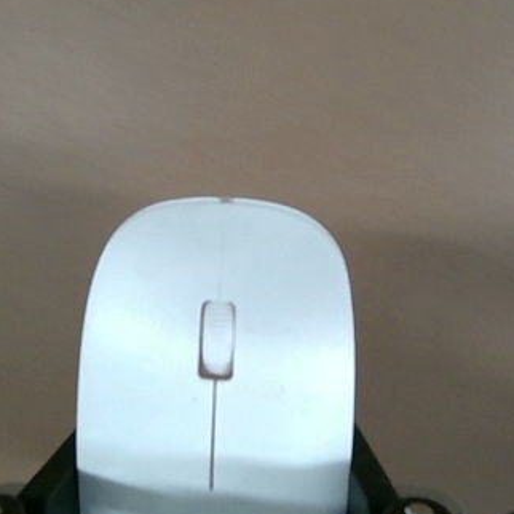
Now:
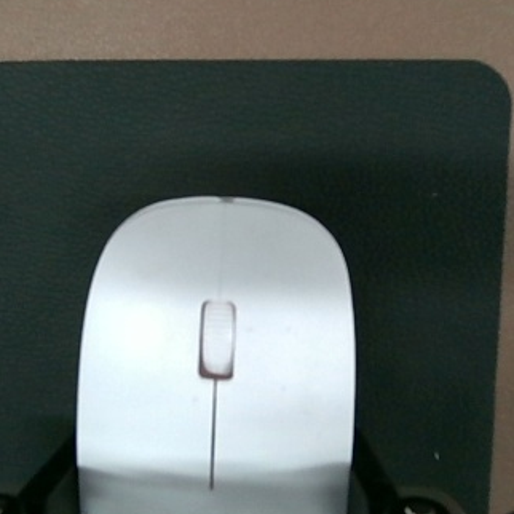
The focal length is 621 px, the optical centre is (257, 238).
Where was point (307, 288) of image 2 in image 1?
moved
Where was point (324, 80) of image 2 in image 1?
out of view
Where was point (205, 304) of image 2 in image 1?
moved
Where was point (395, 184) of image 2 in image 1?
out of view
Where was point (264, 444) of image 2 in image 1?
moved
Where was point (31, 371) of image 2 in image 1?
out of view
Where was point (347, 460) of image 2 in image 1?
moved
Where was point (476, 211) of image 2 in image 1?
out of view
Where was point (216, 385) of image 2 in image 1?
moved
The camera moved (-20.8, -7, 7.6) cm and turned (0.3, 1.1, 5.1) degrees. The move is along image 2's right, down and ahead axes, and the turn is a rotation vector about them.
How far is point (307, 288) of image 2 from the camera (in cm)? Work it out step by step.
Match in image 1: it moved, so can't triangulate
Estimated depth ≈ 12.2 cm
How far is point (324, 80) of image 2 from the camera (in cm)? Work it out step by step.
Match in image 1: out of view, so can't triangulate
Estimated depth ≈ 15.6 cm
